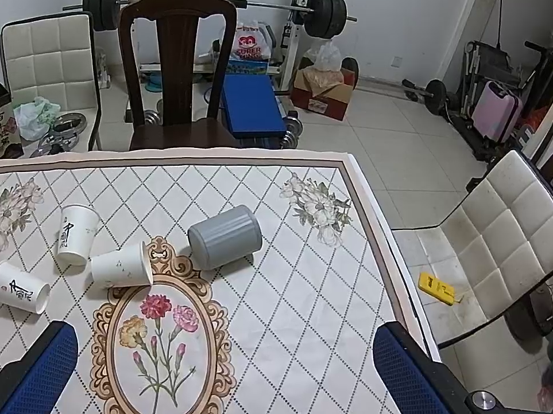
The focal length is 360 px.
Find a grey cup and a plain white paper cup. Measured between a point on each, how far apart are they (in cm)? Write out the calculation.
Grey cup: at (229, 235), depth ≈ 54.8 cm
Plain white paper cup: at (127, 266), depth ≈ 51.0 cm
Gap across the image ≈ 15.8 cm
Depth gap = 54.8 − 51.0 = 3.8 cm
Straight-line distance = √(gap across the image² + depth gap²) = √(15.8² + 3.8²) = 16.3 cm
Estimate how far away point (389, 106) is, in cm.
245.3
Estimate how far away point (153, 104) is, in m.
2.152
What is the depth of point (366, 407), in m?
0.457
